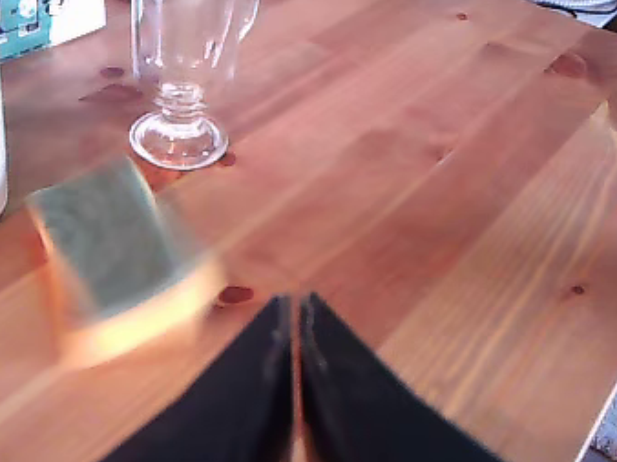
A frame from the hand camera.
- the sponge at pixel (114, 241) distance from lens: 14.3 inches
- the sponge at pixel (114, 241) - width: 2.9 inches
